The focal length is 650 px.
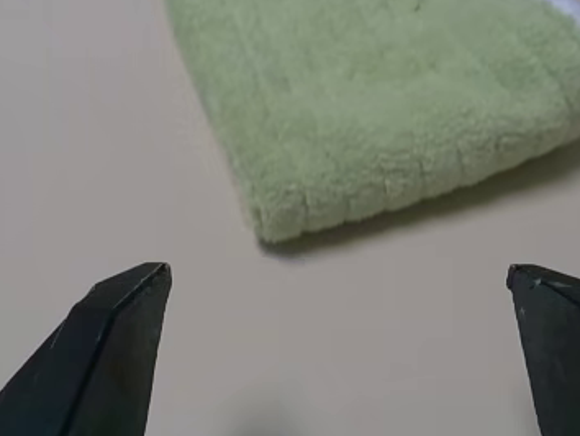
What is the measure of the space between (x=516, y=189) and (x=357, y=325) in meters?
0.075

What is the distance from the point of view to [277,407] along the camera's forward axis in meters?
0.162

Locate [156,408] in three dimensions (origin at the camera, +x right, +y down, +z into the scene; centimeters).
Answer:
(-3.4, 4.8, 16.2)

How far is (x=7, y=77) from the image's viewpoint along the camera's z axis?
10.30 inches

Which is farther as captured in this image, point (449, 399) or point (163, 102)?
point (163, 102)

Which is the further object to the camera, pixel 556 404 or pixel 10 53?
pixel 10 53

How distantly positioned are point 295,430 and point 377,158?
0.080m

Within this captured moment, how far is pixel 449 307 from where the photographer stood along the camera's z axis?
182mm

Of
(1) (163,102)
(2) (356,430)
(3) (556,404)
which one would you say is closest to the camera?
(3) (556,404)

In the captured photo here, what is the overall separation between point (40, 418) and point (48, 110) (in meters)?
0.194

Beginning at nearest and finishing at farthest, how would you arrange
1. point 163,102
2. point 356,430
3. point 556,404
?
point 556,404 → point 356,430 → point 163,102

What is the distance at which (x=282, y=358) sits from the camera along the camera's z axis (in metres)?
0.172

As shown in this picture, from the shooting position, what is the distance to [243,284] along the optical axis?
0.188 metres

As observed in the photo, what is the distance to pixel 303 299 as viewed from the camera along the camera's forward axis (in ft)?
0.605

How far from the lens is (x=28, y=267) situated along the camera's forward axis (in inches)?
7.63

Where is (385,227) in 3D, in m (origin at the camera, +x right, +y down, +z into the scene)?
(0.030, 0.003, 0.201)

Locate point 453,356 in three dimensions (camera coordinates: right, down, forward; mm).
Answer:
(43, 36, 171)

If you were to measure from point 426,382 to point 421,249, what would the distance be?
1.71 inches

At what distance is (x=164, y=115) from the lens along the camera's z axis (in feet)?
0.795

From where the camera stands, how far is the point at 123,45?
0.276 metres

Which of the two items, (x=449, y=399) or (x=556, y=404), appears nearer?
(x=556, y=404)

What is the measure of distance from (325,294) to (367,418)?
3.9cm

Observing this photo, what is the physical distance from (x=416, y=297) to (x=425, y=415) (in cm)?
3.6
